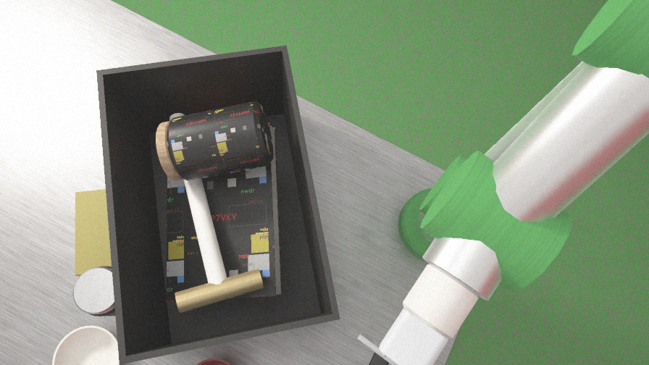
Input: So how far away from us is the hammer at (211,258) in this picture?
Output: about 62.1cm
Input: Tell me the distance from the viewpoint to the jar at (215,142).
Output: about 59.2cm
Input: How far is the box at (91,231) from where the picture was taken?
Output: about 75.6cm
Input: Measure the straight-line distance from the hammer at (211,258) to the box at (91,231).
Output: about 26.5cm
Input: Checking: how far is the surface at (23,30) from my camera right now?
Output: about 87.7cm
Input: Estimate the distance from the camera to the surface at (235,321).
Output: about 76.3cm
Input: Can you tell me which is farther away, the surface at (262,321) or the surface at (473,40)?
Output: the surface at (473,40)
